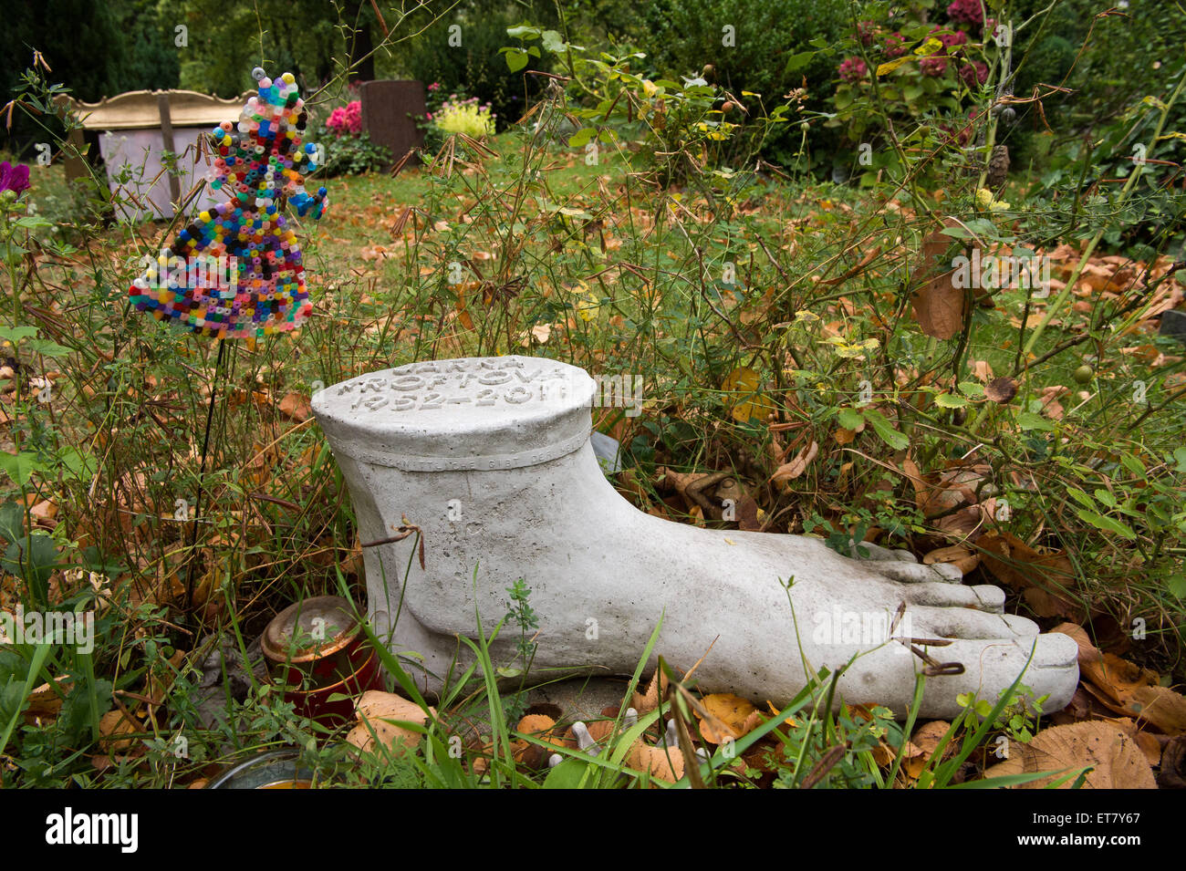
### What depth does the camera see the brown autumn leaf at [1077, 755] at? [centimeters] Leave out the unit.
54.1

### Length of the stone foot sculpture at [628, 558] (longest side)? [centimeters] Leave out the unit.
47.2

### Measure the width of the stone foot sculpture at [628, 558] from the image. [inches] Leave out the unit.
7.0

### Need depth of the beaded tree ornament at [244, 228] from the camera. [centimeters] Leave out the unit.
53.3

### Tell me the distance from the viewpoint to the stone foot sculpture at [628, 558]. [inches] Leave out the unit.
23.1

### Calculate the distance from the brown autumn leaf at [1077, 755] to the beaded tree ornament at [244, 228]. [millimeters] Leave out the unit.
560

